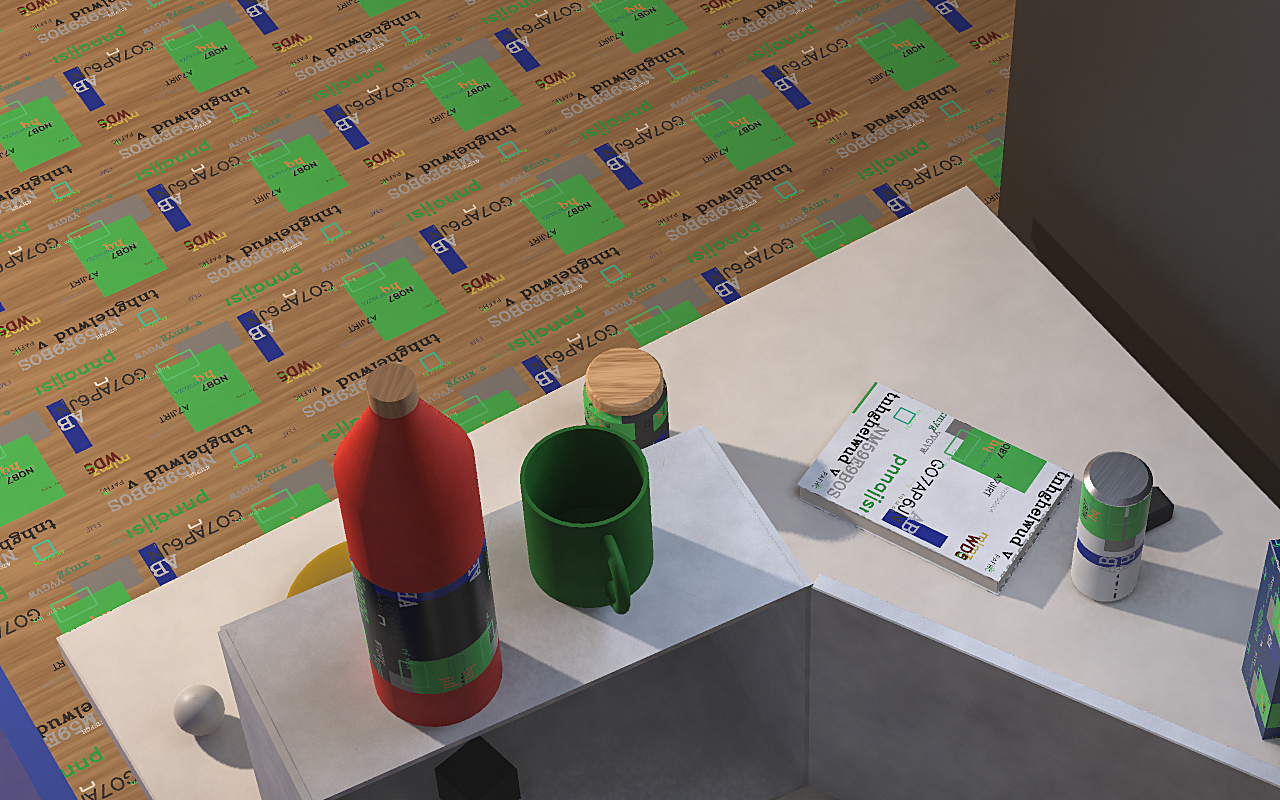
**Please tell me the depth of the can at pixel [1111, 526] as seen from the camera.
A) 4.55 m B) 2.25 m**
B) 2.25 m

**From this vantage point, how far off is the mug at pixel [585, 493]?
A) 2.06 m B) 0.71 m C) 1.21 m**
A) 2.06 m

**Quick one: the point at [18, 511] nearer the lens than the block at pixel [477, 774]?
A) Yes B) No**
B) No

**distance camera the ball at pixel [198, 709]
A) 1.09 m B) 2.26 m C) 4.69 m**
B) 2.26 m

**What distance separates the point at [88, 646] from the camera?
A) 1.20 m B) 2.34 m**
B) 2.34 m

**Which is farther out, the point at [634, 701] or the point at [554, 306]?
A) the point at [634, 701] B) the point at [554, 306]**
B) the point at [554, 306]

**what depth is the point at [1122, 704] at
A) 8.03 m B) 0.97 m C) 3.97 m D) 1.96 m**
D) 1.96 m

